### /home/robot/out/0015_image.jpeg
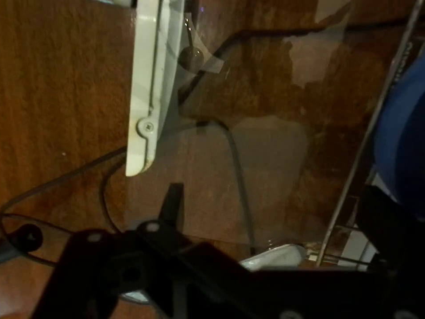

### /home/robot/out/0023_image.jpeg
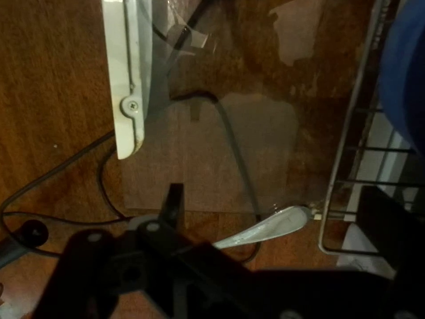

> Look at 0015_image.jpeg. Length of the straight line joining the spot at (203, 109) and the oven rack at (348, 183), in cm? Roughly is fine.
12
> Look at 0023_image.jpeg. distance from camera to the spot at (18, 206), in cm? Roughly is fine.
30
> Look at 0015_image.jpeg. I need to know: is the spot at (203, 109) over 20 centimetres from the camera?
Yes
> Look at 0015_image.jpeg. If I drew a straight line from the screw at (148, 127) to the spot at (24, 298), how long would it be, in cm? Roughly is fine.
27
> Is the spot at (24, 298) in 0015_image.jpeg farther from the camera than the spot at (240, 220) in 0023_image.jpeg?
Yes
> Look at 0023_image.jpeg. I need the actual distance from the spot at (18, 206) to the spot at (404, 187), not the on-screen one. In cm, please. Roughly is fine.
32
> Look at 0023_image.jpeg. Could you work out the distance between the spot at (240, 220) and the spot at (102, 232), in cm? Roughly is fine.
19
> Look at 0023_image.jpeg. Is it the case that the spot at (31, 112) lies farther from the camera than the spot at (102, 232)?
Yes
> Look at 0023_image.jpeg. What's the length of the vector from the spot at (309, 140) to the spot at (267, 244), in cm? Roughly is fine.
11
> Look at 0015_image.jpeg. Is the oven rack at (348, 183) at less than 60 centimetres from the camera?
Yes
